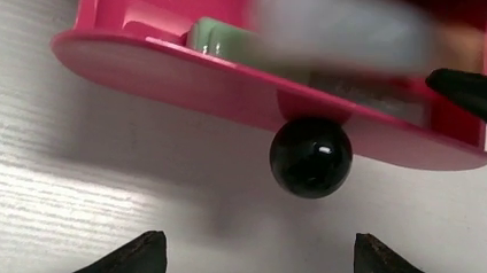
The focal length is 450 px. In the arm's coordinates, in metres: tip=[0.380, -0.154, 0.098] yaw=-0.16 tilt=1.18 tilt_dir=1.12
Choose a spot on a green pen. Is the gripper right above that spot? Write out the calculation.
Green pen: at (215, 34)
Spot straight below the gripper: (166, 256)
Offset right in the picture: about -0.018 m (measured in the arm's xy plane; from this camera angle, the point appears right of the landing spot)
Offset up in the picture: about 0.071 m
Picture right, in the arm's axes = (cos(yaw), sin(yaw)) = (cos(-0.16), sin(-0.16)) = (0.987, -0.159)
Picture up, in the arm's axes = (-sin(yaw), cos(yaw)) = (0.159, 0.987)
Move = offset right * picture right + offset up * picture up = -0.018 * (0.987, -0.159) + 0.071 * (0.159, 0.987) = (-0.006, 0.073) m
Target = tip + move = (0.380, -0.154) + (-0.006, 0.073) = (0.374, -0.081) m
Distance to move = sqrt((-0.006)^2 + 0.073^2) = 0.073 m
Lined up (within 0.02 m)? 0.073 >= 0.02, so no
